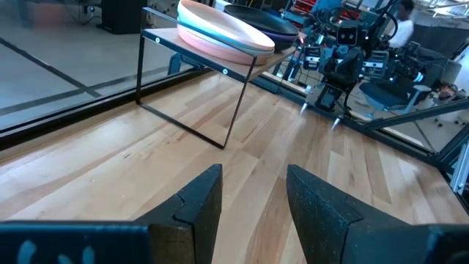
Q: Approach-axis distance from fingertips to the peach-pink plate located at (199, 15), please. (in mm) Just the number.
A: 296
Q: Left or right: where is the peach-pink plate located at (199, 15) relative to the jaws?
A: left
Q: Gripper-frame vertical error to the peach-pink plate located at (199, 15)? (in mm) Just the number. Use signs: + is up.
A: 101
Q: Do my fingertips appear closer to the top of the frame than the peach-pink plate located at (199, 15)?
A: no
